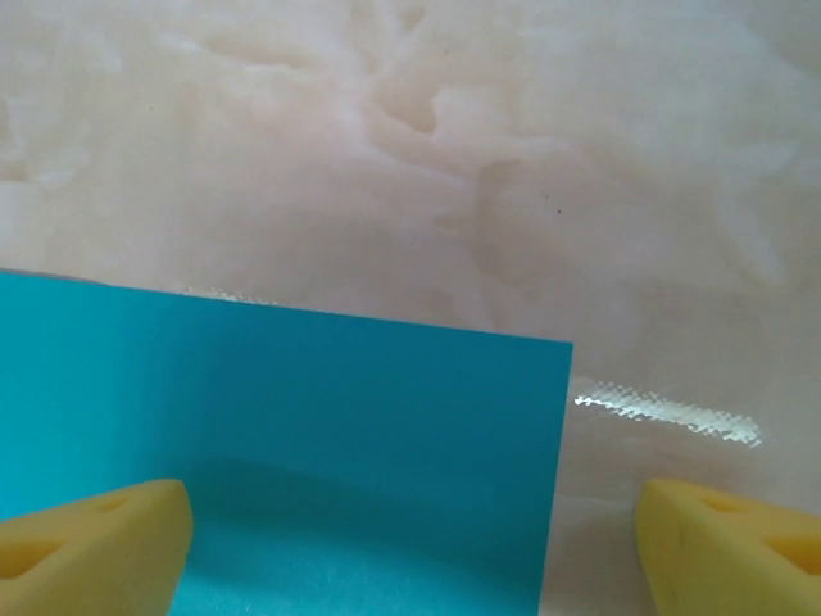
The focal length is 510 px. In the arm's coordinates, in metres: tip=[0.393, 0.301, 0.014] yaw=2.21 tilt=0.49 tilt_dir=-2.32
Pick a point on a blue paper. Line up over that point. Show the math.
Blue paper: pixel (363, 461)
Going straight down, the gripper lands at: (415, 499)
Gap right in the picture: about -0.010 m
Gap up in the picture: about 0.007 m
Picture right, in the arm's axes = (cos(yaw), sin(yaw)) = (cos(2.21), sin(2.21)) = (-0.597, 0.803)
Picture up, in the arm's axes = (-sin(yaw), cos(yaw)) = (-0.803, -0.597)
Move = gap right * picture right + gap up * picture up = -0.010 * (-0.597, 0.803) + 0.007 * (-0.803, -0.597) = (0.000, -0.012) m
Target = tip + move = (0.393, 0.301) + (0.000, -0.012) = (0.393, 0.289) m
Length of the move = sqrt(0.000^2 + (-0.012)^2) = 0.012 m
Lined up to begin with (within 0.02 m)? 0.012 < 0.02, so yes
